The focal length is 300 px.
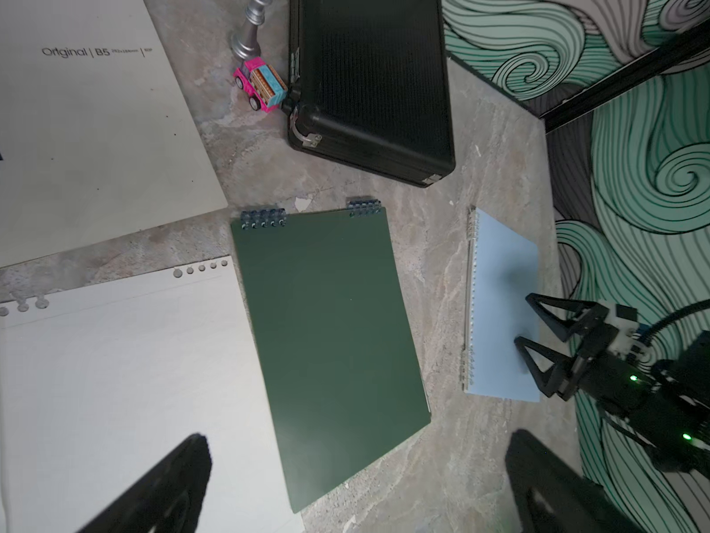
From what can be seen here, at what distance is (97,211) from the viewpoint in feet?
0.78

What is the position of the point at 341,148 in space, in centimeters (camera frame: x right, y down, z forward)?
(-1.5, -12.0, 32.6)

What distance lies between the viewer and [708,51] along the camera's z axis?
52.0cm

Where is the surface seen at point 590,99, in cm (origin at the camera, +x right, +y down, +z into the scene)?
(51.2, -33.9, 64.8)

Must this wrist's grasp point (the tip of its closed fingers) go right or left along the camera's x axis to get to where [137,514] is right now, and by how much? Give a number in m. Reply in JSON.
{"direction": "left", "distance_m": 0.048}

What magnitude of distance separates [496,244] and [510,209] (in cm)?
8.9

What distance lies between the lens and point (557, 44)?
1.813 feet

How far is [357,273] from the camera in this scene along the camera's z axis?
352 millimetres

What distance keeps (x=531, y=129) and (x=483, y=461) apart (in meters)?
0.61

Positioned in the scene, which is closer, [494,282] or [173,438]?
[173,438]

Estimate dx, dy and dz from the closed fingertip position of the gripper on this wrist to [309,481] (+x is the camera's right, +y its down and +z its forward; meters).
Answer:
(-0.045, 0.142, 0.191)

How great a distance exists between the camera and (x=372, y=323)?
0.35 m

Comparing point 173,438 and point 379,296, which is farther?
point 379,296

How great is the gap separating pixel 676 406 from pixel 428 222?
1.090 feet

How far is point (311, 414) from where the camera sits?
297mm

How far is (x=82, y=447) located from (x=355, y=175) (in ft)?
1.12

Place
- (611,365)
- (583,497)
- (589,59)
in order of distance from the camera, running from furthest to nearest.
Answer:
1. (589,59)
2. (611,365)
3. (583,497)

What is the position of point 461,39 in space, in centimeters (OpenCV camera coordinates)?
(19.3, -38.2, 54.2)

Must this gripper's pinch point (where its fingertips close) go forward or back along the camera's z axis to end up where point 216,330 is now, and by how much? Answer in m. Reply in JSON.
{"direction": "forward", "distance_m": 0.172}

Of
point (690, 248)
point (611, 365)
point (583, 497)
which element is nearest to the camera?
point (583, 497)

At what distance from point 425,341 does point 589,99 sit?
65.4 centimetres

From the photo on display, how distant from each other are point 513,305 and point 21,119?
60.6cm

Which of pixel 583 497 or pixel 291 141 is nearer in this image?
pixel 583 497

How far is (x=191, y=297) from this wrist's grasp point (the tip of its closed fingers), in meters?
0.22

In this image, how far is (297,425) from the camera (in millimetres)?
289

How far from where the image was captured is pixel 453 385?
40.2 cm

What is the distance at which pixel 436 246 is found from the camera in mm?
429
